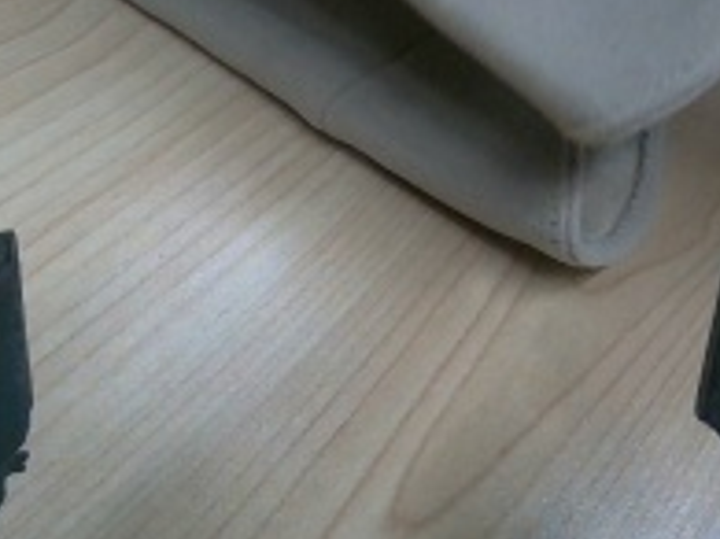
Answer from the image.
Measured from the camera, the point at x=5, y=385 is 81 mm away.
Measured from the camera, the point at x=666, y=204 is 170 mm away.
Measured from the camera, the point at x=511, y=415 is 133 mm away.
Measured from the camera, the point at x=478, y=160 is 155 mm away.
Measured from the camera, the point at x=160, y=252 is 141 mm away.
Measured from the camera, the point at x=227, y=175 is 156 mm away.
